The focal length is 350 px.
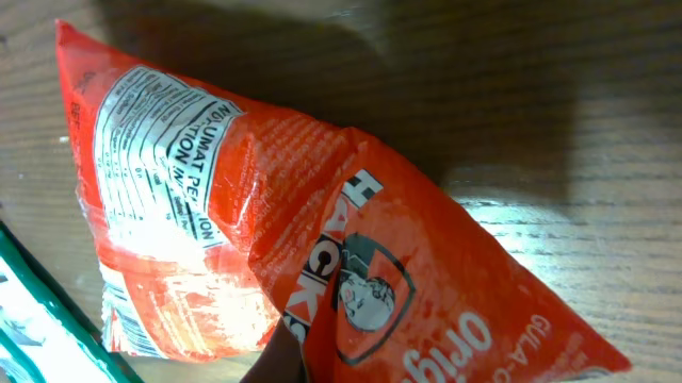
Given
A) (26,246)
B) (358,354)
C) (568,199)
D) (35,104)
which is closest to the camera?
(358,354)

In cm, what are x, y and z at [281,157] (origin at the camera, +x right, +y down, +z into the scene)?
(-1.2, -0.7, 7.5)

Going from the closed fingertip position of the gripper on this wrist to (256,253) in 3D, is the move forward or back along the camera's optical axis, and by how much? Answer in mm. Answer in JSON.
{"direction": "back", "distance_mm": 21}

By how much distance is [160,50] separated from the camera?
0.097 meters

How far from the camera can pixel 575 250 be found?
87 mm

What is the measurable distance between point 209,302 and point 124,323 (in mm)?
33

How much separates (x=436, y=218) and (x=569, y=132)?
37 millimetres

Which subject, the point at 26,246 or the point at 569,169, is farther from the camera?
the point at 26,246

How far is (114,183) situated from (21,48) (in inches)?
2.88

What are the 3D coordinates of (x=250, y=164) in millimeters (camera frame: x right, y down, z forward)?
(-19, -5, 74)

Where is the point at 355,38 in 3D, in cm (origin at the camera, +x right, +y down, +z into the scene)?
(0.4, -3.5, 7.9)

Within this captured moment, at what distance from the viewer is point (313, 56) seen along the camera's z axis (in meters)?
0.084

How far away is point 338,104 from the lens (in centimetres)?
8.8

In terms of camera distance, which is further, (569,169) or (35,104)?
(35,104)

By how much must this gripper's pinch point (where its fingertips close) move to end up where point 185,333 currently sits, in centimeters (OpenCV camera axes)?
(-4.4, 0.7, 0.5)

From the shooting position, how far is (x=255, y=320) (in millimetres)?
94

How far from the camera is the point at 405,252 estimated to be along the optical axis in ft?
0.211

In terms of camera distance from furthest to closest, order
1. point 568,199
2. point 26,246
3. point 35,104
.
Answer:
point 26,246, point 35,104, point 568,199

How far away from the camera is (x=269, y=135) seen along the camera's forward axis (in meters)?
0.076

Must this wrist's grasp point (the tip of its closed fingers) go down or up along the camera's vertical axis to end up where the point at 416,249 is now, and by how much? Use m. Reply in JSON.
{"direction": "up", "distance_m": 0.024}

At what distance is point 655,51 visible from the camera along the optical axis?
0.063m

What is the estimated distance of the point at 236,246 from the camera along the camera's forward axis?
79mm

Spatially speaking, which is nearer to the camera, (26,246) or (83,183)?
(83,183)

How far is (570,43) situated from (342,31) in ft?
0.153

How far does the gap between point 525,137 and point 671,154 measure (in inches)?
1.09

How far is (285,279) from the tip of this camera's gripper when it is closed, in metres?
0.031

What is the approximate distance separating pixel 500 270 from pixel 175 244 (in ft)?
0.243
